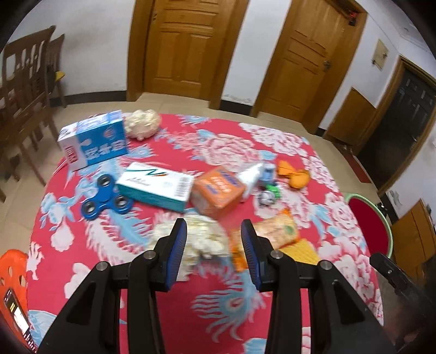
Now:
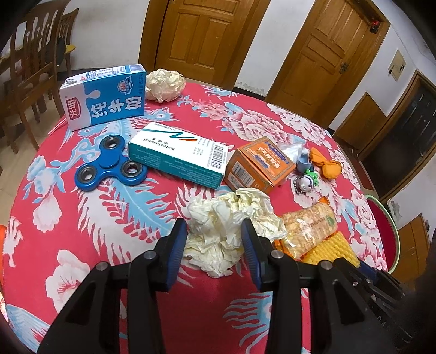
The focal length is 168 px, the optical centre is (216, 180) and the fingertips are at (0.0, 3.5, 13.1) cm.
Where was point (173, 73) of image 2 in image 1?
[149, 114]
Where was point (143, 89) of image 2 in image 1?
[124, 133]
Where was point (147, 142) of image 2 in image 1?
[129, 182]
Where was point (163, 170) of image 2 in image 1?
[143, 201]
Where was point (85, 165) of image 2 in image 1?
[87, 201]
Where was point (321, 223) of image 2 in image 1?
[276, 233]
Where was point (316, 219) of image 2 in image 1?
[272, 229]
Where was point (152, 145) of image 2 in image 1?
[133, 184]
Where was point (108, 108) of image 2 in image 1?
[99, 151]
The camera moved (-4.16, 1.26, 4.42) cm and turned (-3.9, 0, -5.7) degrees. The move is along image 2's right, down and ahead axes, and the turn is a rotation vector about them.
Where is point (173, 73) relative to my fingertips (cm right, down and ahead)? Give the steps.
Match in image 1: (149, 114)
Lens distortion: too large to triangulate
Depth by eye: about 21.0 cm
Right of the camera: about -6.3 cm
Down from the camera: about -16.0 cm
From the fingertips = (right, down, depth) - fingertips = (-6.3, -16.0, 21.0) - (0.0, 3.5, 13.1) = (-6.3, -19.5, 7.9) cm
Between the fingers? no
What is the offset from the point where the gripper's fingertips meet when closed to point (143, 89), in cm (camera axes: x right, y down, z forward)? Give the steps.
Match in image 1: (124, 133)
Lens distortion: too large to triangulate
Depth by eye: about 16.6 cm
Right of the camera: about -8.7 cm
Down from the camera: about -10.9 cm
From the fingertips = (right, down, depth) - fingertips = (-8.7, -10.9, 16.6) - (0.0, 3.5, 13.1) = (-8.7, -14.4, 3.5) cm
Between the fingers? no
